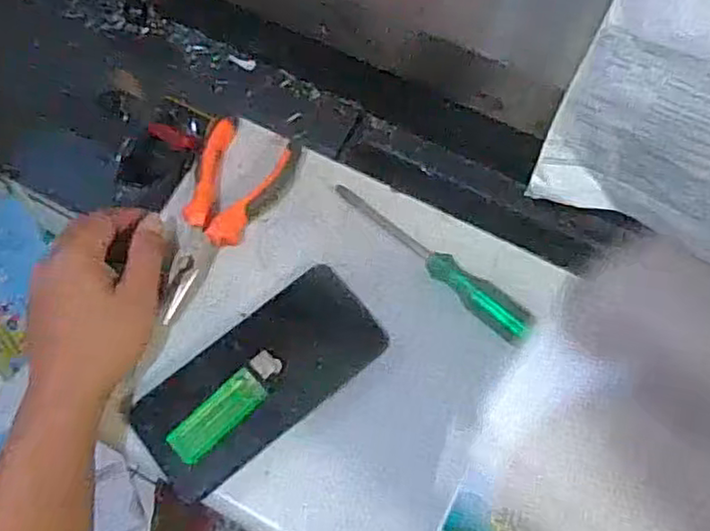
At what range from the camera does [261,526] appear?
413 millimetres

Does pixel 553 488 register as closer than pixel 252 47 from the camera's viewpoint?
Yes

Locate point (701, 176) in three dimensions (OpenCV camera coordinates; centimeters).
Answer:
(24.2, -6.2, 46.0)

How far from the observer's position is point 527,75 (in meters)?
0.598

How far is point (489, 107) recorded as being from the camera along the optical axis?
0.622 meters

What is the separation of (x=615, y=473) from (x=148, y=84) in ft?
1.824

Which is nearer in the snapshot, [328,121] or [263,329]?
[263,329]

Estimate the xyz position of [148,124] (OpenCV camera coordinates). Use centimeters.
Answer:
(-21.1, -14.4, 67.2)

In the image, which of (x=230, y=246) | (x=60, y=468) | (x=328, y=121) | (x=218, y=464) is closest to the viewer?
(x=60, y=468)

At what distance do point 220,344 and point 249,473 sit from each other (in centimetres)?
8.5

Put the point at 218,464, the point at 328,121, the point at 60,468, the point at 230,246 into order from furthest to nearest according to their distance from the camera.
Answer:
the point at 328,121 > the point at 230,246 > the point at 218,464 > the point at 60,468

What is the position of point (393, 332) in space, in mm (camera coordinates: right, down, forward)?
(26, 45, 439)

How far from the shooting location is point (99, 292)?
405mm

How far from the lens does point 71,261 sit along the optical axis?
15.98 inches

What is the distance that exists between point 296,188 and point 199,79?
0.855 feet

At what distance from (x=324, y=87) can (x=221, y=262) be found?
27.9 cm

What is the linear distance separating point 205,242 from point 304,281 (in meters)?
0.073

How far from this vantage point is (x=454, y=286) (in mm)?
435

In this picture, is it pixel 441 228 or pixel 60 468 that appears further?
pixel 441 228

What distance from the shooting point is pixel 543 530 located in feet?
1.283

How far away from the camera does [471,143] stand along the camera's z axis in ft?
2.090

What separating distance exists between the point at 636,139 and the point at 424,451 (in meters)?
0.263

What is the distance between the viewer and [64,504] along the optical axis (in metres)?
0.368
